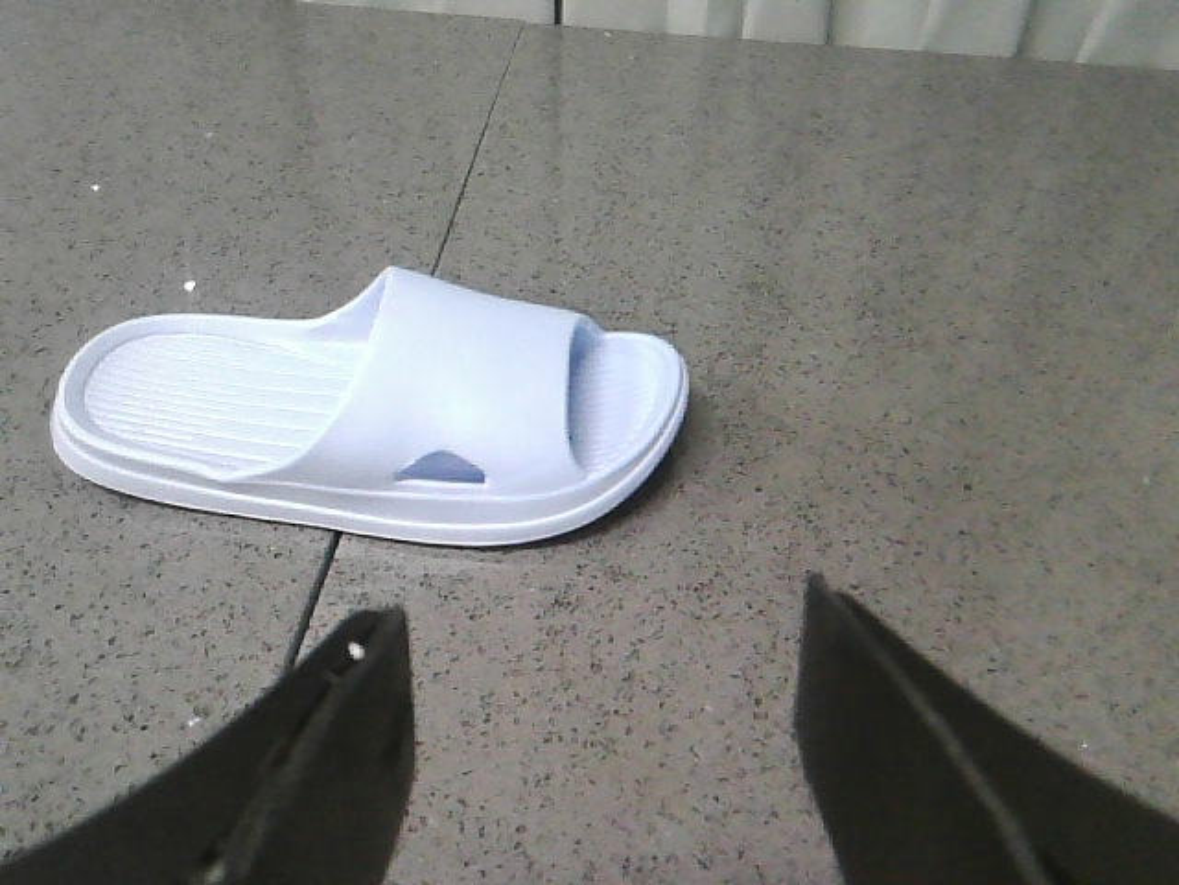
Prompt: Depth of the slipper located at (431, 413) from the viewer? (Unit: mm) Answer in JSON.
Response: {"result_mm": 315}

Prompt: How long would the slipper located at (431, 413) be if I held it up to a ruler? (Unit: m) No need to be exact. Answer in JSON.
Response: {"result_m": 0.23}

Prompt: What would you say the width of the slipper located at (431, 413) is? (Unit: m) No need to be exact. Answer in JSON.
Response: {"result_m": 0.10}

